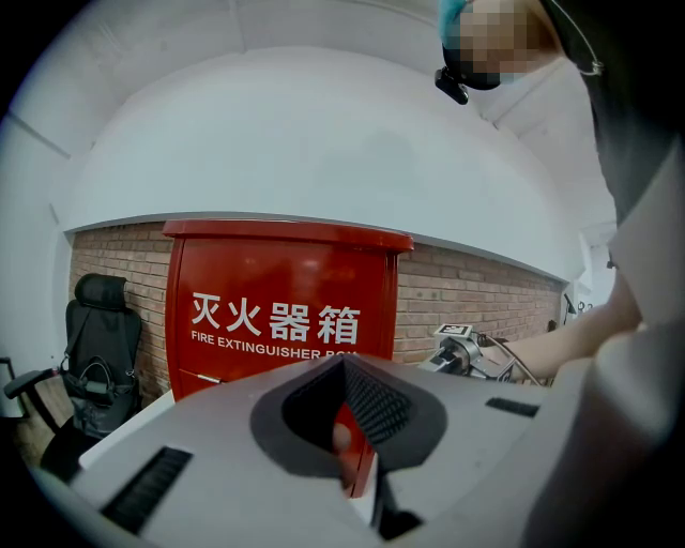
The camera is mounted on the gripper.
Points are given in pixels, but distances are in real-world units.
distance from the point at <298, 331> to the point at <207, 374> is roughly 15.4 cm
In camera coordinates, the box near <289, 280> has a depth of 18.3 cm.
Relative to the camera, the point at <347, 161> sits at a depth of 54.5 cm.
